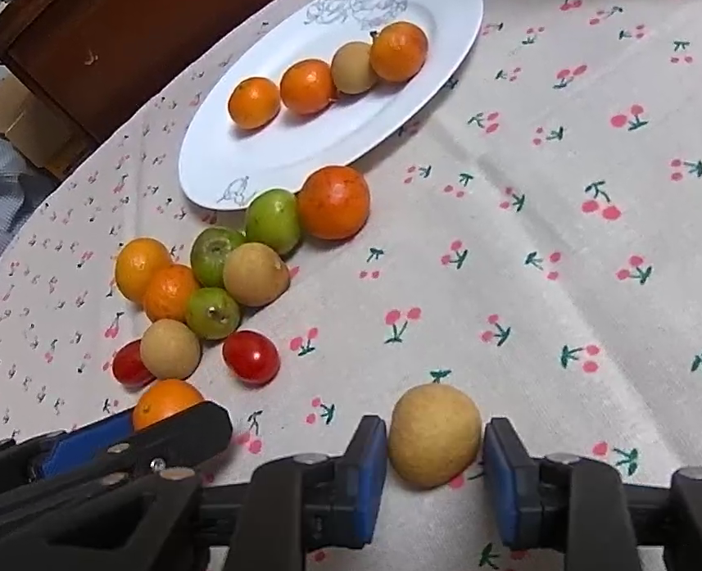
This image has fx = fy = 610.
[request] The tan longan near column 434, row 434 — depth?
[reply] It's 14.8 cm away.
[request] i need the depth for the point at column 351, row 158
[reply] Close to 27.3 cm.
[request] Does the point at column 306, row 396 sit beyond the 15 cm mark from the camera?
[reply] yes
[request] depth of the point at column 137, row 313
[reply] Estimated at 32.8 cm.
